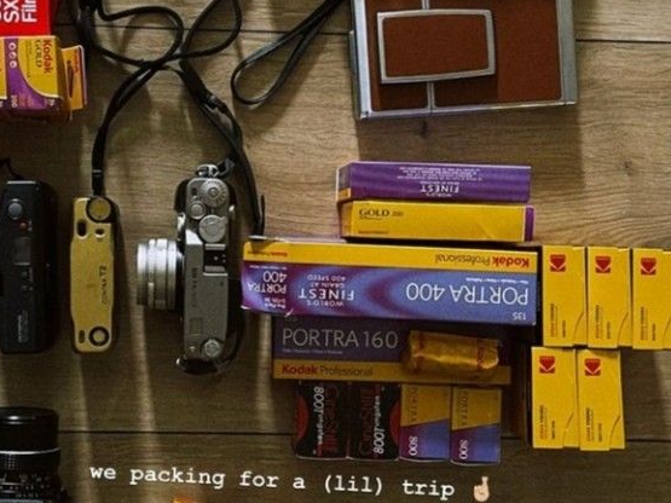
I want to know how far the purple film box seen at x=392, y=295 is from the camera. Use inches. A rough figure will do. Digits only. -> 35
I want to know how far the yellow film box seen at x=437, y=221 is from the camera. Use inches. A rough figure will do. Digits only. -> 36
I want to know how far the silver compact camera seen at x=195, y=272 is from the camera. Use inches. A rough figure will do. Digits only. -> 35
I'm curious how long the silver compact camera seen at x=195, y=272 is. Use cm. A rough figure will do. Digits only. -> 15
